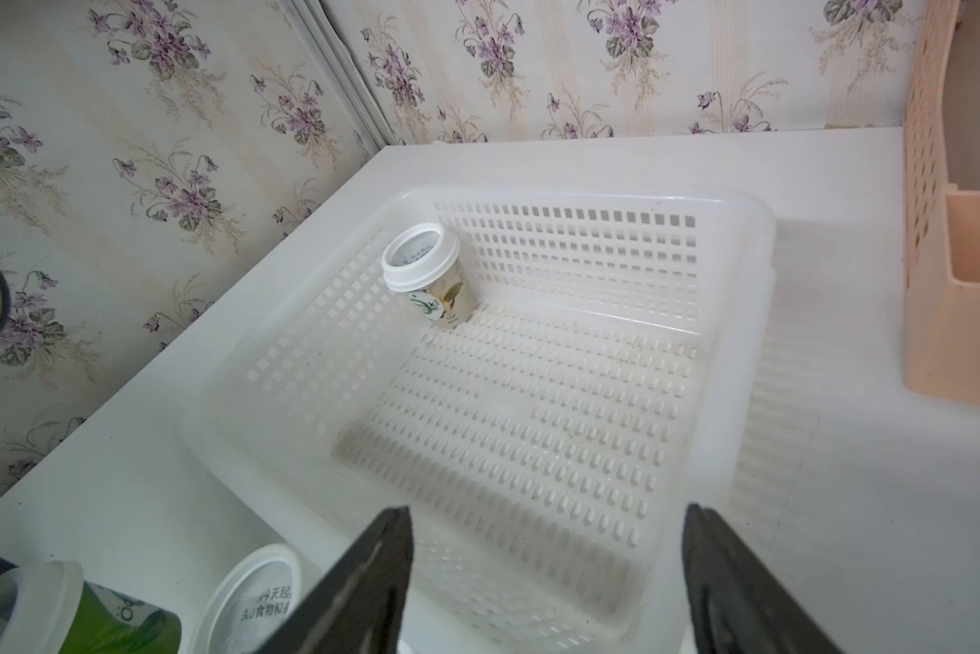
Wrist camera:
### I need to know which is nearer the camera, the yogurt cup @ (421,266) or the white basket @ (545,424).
the white basket

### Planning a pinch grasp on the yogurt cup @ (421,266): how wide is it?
~6.7 centimeters

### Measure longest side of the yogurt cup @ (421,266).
~9.7 centimeters

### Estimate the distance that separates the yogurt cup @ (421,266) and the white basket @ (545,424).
~16.3 centimeters

